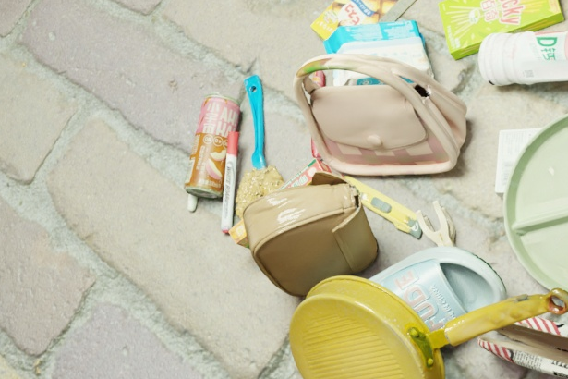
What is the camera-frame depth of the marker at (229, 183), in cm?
121.4
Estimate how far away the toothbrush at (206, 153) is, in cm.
127.4
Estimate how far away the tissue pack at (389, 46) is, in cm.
115.0
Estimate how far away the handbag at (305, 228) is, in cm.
104.5
